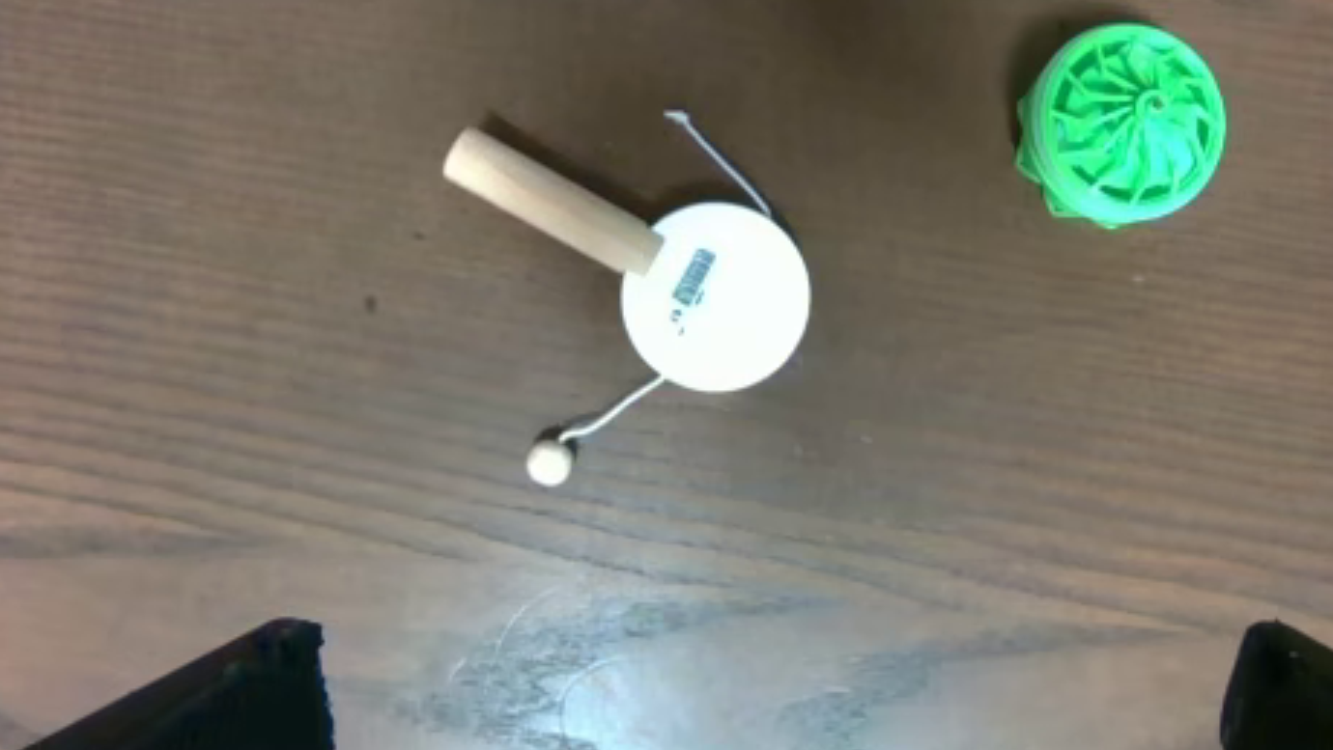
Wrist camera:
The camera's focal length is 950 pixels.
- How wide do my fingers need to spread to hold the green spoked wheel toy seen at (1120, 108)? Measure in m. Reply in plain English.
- A grasp on the green spoked wheel toy seen at (1120, 108) requires a jaw opening of about 0.052 m.
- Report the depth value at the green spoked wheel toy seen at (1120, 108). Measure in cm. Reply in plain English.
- The green spoked wheel toy seen at (1120, 108) sits 24.0 cm from the camera.
